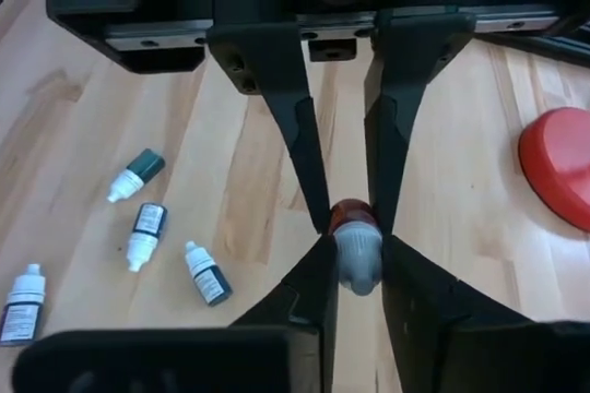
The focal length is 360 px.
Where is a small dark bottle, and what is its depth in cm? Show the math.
Position in the image: (19, 326)
Edge pixels: (13, 345), (35, 264)
Size in the image = √((35 − 13)² + (345 − 264)²) = 84 px
Physical size ≈ 4.8 cm
Distance = focal length × physical size / size in the image = 360 × 4.8 / 84 = 20.6 cm
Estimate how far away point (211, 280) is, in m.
0.240
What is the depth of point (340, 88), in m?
0.369
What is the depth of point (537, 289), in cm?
31.7
